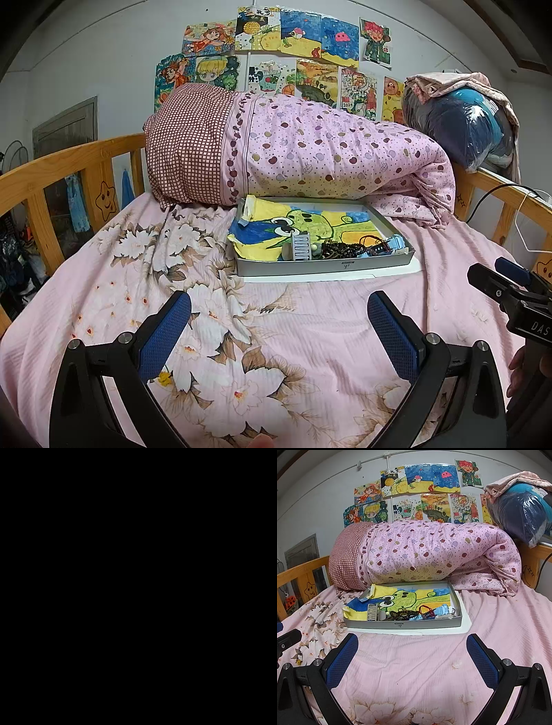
Query: Which is further off, the surface at x=440, y=137 or the surface at x=236, y=405? Reply in plain English.
Result: Out of the surface at x=440, y=137 and the surface at x=236, y=405, the one further from the camera is the surface at x=440, y=137.
Query: How far would I have to move to get from the surface at x=170, y=177 to the surface at x=329, y=352 in a straight line? Reply in plain English.
Result: In the real scene, the surface at x=170, y=177 and the surface at x=329, y=352 are separated by 50.1 centimeters, point to point.
Query: The surface at x=446, y=326 — depth? Reply in plain English.
Result: Relative to the camera, the surface at x=446, y=326 sits at a depth of 21.9 centimeters.
